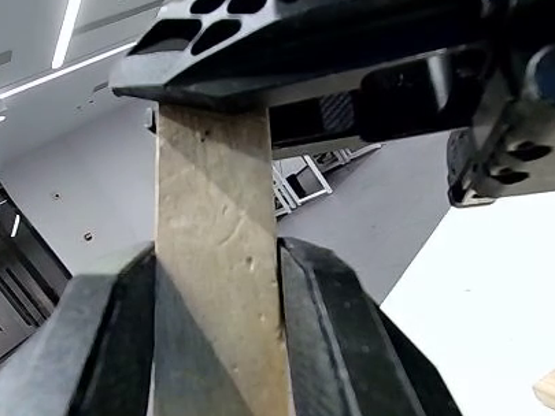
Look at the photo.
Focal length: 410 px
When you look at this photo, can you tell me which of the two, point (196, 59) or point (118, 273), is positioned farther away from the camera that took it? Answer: Farther: point (196, 59)
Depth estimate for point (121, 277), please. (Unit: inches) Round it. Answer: Estimated at 3 inches.
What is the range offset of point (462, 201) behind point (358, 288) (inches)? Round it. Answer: I'd say 2 inches.
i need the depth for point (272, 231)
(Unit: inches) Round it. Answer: I'd estimate 4 inches.
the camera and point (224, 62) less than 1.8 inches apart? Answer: No.
